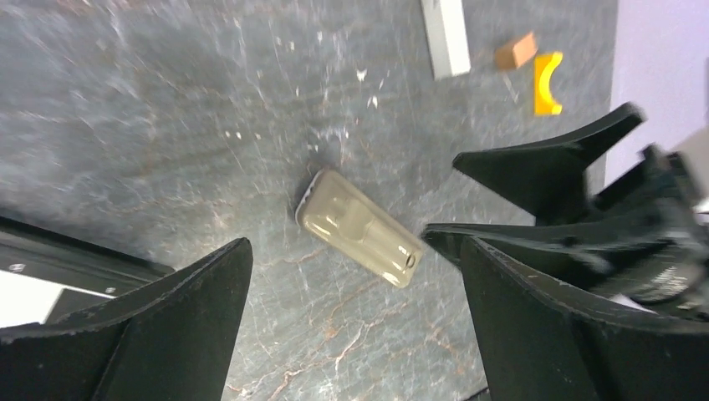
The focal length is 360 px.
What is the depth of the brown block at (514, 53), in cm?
44.2
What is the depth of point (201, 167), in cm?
22.7
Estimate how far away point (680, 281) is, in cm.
18.6
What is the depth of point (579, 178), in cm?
25.4
